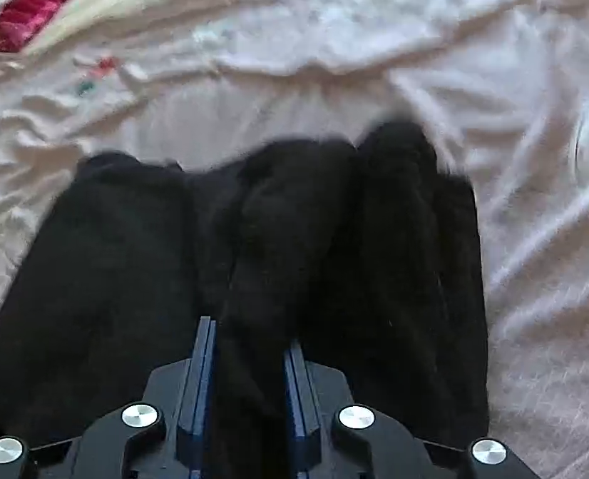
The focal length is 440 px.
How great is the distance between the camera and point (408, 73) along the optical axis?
0.795 ft

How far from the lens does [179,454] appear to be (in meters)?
0.071

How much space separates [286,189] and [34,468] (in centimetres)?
10.7

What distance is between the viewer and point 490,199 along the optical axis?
175mm

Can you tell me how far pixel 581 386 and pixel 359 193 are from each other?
10.4 cm

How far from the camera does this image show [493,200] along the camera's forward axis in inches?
6.89

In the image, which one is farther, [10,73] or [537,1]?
[10,73]

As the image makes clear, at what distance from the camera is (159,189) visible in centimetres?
18.8

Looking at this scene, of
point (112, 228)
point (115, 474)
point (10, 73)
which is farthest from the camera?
point (10, 73)

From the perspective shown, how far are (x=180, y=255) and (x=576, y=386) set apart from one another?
15.4 centimetres

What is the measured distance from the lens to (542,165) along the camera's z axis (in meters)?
0.172

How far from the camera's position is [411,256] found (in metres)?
0.132

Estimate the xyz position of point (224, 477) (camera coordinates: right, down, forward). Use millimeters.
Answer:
(-17, 64, 104)

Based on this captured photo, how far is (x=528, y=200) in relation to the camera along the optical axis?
167mm

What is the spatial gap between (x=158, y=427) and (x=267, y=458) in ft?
0.149

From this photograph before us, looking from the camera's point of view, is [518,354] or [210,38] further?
[210,38]

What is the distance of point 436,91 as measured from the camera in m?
0.224

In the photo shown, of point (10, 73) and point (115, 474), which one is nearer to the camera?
point (115, 474)

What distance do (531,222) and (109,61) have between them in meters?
0.459

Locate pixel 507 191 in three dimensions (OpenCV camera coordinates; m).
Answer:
(0.093, -0.020, 0.174)

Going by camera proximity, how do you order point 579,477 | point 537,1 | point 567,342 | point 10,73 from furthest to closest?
point 10,73
point 537,1
point 567,342
point 579,477

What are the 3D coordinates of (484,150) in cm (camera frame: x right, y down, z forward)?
(9.0, -4.0, 19.0)

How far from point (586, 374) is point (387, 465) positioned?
0.336ft
